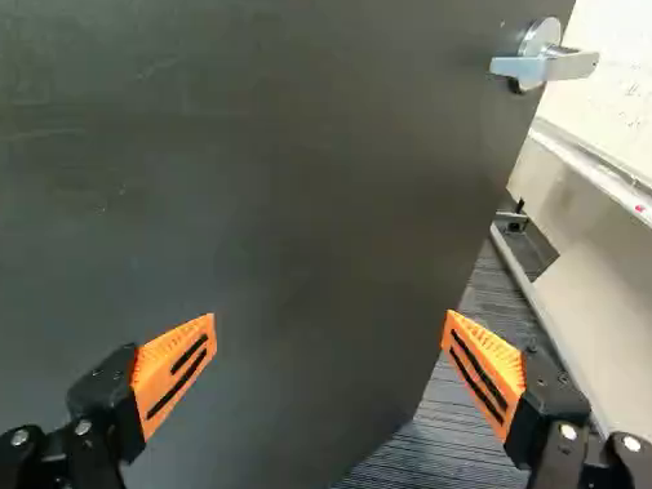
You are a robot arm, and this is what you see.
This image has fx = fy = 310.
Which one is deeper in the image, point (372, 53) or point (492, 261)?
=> Point (492, 261) is the more distant one.
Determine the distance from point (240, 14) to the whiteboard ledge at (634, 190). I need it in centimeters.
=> Somewhere around 107.3 centimetres.
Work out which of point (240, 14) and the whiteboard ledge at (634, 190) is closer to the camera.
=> Point (240, 14) sits closer.
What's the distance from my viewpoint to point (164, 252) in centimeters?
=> It's 24.1 centimetres away.
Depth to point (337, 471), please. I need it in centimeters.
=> 78.5 centimetres.
